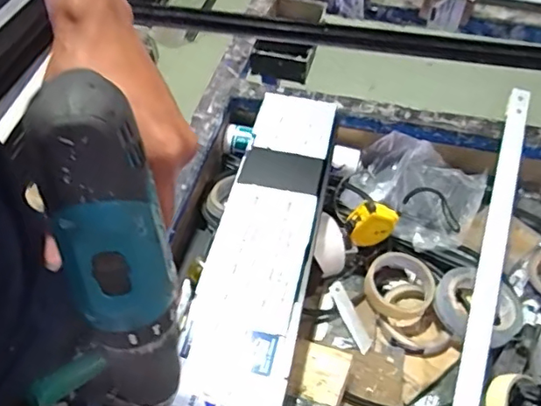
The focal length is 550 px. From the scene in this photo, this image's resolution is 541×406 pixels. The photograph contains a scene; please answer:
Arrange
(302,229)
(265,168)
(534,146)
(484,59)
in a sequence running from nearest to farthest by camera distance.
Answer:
1. (302,229)
2. (265,168)
3. (534,146)
4. (484,59)

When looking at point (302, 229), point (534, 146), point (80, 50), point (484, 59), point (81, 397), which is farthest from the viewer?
point (484, 59)

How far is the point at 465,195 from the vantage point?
2.702 feet

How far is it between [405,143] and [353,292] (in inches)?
10.03

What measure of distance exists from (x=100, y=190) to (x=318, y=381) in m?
0.428

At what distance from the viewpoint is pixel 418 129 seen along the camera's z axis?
2.732 ft

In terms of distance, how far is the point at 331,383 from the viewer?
60.4 centimetres

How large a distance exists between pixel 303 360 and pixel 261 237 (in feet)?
0.486

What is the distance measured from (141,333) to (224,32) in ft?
2.404

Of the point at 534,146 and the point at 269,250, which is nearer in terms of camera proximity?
the point at 269,250

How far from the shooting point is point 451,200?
0.816 m

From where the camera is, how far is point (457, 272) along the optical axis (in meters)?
0.727

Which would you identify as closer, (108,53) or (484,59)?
(108,53)

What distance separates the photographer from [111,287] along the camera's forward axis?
0.925 feet

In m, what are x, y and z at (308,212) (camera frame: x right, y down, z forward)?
(0.044, 0.011, 0.639)

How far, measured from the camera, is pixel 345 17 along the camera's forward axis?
106.0 centimetres

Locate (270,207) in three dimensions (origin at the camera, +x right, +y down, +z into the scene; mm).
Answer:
(1, 6, 642)

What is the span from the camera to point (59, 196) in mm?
253

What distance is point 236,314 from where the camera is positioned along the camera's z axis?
21.79 inches

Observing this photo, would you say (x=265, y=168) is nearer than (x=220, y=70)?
Yes

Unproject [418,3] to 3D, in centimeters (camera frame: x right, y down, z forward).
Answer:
(28.3, -38.0, 104.9)

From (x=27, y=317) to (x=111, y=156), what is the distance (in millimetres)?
254

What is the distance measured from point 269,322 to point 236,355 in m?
0.046
